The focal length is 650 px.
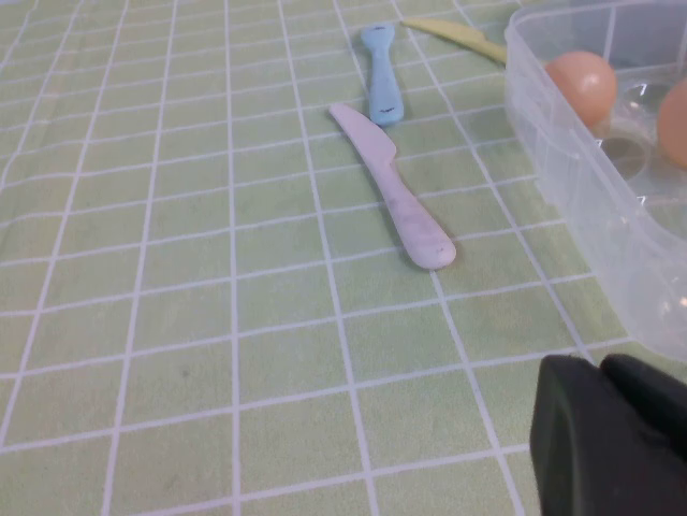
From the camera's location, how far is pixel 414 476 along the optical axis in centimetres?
23.6

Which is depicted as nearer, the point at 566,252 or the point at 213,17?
the point at 566,252

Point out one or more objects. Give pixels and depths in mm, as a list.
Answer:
- egg [582,88]: 349 mm

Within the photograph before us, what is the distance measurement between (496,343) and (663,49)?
238 mm

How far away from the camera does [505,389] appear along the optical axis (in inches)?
10.18

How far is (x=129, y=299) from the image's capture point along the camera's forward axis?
32.2cm

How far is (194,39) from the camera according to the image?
55.2 cm

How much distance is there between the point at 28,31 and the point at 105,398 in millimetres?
465

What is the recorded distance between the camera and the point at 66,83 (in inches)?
20.22

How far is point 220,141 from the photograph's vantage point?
0.42 metres

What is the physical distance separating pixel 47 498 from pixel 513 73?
0.977ft

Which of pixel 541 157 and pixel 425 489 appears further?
pixel 541 157

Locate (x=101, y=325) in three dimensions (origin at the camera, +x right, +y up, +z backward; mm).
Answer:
(-116, -29, -311)

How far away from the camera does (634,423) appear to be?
8.7cm

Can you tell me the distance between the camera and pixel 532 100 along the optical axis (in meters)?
0.33

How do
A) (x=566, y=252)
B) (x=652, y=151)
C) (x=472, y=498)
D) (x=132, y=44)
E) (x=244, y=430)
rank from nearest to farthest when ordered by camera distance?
(x=472, y=498)
(x=244, y=430)
(x=566, y=252)
(x=652, y=151)
(x=132, y=44)

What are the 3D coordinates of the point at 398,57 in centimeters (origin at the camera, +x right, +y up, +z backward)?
(3.9, 15.2, -48.3)

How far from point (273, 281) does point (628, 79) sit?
25.6cm
